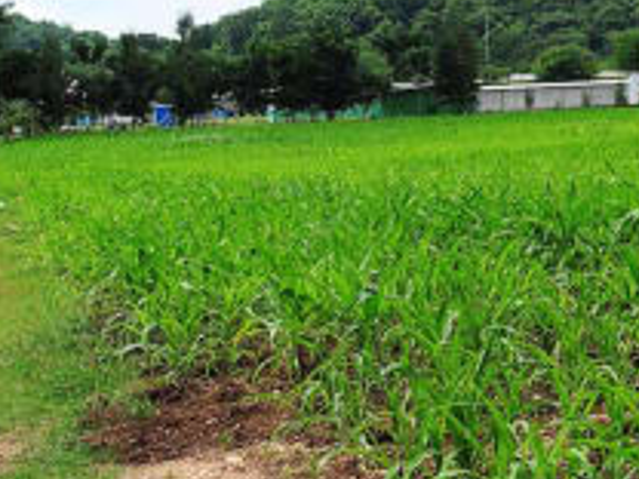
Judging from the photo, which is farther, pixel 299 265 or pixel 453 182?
pixel 453 182

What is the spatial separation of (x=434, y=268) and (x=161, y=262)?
11.0ft

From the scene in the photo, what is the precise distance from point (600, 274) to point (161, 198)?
9890 mm

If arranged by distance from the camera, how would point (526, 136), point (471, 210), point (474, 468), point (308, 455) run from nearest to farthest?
1. point (474, 468)
2. point (308, 455)
3. point (471, 210)
4. point (526, 136)

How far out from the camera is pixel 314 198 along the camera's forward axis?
505 inches

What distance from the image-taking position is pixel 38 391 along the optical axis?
8.32m

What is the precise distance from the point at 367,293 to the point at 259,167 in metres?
18.2

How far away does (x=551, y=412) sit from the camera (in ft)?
19.3

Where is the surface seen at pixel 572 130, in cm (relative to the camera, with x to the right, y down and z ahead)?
(739, -314, 3849)

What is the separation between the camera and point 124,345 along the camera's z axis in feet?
29.9

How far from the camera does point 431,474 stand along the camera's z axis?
517 cm

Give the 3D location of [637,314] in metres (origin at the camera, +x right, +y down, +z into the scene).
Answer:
(1.36, 0.33, 5.60)

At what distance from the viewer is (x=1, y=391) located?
8391mm

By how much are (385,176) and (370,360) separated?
11294 millimetres

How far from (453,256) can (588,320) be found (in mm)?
949

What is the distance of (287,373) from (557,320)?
266 cm

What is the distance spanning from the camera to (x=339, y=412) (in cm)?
575

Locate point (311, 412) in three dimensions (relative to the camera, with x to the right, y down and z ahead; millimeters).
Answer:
(-42, 914, 6707)

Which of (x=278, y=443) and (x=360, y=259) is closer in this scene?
(x=278, y=443)

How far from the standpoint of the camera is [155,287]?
9.18 metres

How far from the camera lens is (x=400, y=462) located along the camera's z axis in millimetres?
5184

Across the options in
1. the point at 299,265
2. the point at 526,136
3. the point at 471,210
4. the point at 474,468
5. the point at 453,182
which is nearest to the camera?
the point at 474,468

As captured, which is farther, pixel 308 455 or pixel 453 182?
pixel 453 182
